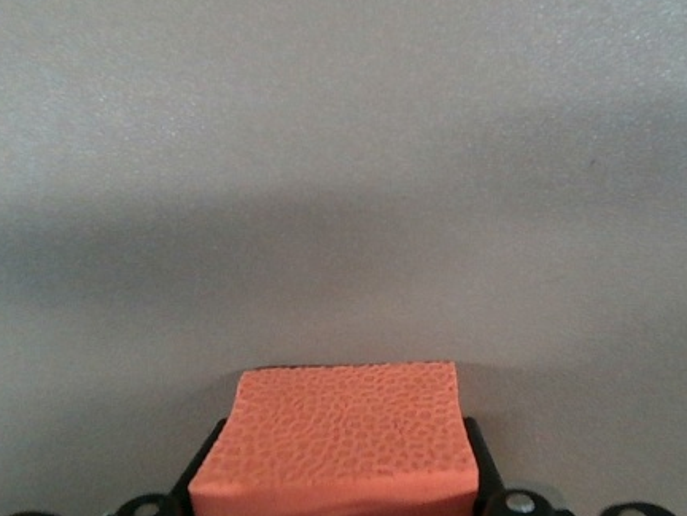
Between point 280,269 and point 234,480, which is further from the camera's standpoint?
point 280,269

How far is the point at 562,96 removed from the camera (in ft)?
0.47

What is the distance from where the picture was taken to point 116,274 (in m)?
0.16

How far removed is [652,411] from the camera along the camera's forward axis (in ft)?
0.51

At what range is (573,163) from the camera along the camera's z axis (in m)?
0.14

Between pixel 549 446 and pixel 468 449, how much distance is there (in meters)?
0.05

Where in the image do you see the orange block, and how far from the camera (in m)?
(337, 483), 0.119 m

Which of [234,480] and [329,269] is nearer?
[234,480]

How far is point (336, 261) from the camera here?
0.511 ft

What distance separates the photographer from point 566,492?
16.3cm

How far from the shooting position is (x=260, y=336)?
0.532 feet

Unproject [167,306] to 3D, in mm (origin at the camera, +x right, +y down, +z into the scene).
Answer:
(-45, 12, 163)

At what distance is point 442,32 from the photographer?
0.464 ft

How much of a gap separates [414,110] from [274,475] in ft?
0.28

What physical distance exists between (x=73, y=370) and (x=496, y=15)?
141mm

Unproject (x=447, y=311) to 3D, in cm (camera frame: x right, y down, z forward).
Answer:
(2.7, 1.3, 15.6)

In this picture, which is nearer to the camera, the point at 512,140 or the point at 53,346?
the point at 512,140

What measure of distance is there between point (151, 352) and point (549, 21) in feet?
0.42
